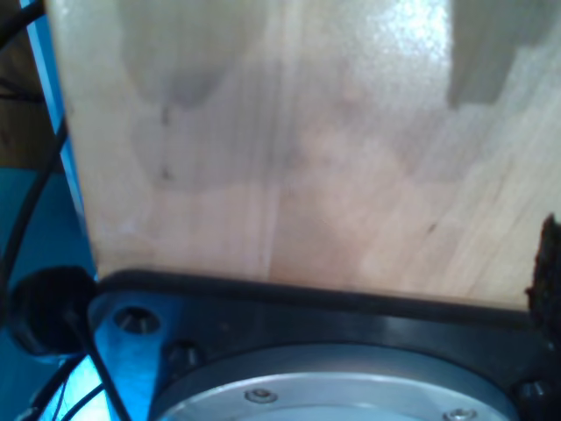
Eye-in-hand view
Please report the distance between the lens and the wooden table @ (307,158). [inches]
I'd estimate 4.3 inches.
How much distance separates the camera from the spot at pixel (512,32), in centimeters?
Somewhere near 9.0 centimeters.
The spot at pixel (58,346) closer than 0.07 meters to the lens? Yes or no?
No
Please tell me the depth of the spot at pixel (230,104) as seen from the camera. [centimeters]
Looks like 10.1 centimeters.
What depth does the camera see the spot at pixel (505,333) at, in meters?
The spot at pixel (505,333) sits about 0.139 meters away.
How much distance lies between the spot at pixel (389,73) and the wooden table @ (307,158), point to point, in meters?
My estimate is 0.024 meters.
